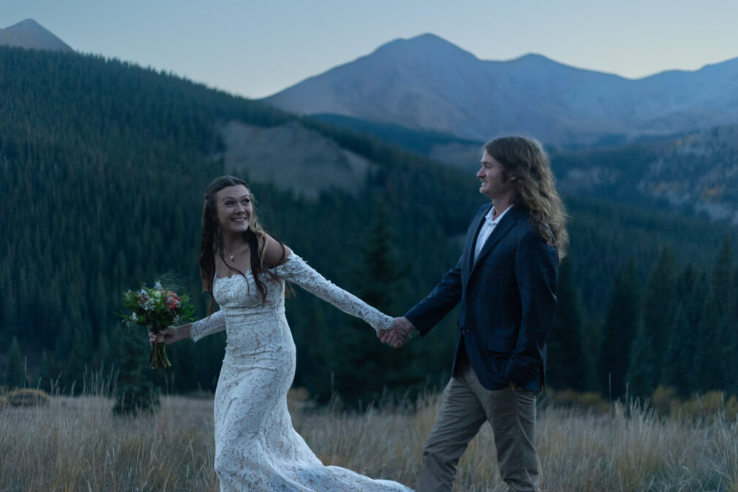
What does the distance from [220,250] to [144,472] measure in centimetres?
189

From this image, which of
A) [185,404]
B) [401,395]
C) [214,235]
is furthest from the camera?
[401,395]

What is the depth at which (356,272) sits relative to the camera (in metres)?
26.6

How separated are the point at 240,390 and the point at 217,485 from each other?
3.88 feet

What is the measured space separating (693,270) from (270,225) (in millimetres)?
44503

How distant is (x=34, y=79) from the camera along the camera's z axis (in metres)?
9.54

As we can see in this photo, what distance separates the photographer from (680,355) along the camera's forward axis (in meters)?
33.2

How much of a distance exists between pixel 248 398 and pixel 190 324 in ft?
2.99

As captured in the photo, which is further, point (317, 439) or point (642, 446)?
point (317, 439)

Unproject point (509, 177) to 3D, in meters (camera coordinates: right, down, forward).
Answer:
(0.79, -0.38, 3.46)

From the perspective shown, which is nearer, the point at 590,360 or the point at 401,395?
the point at 401,395

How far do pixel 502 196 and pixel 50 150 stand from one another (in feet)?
33.3

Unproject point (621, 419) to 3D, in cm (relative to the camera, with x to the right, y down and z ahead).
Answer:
(224, 154, 549)

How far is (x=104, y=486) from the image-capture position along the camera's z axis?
14.4ft

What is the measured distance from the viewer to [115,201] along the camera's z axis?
2376cm

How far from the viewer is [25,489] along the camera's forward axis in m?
4.31

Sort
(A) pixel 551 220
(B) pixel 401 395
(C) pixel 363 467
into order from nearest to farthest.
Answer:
1. (A) pixel 551 220
2. (C) pixel 363 467
3. (B) pixel 401 395

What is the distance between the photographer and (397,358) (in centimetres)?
2574

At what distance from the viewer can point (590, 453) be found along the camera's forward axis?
5.41m

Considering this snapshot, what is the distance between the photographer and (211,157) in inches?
2927

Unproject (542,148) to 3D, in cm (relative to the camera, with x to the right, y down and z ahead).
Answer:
(100, -56, 356)

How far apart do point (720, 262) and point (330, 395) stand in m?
23.0
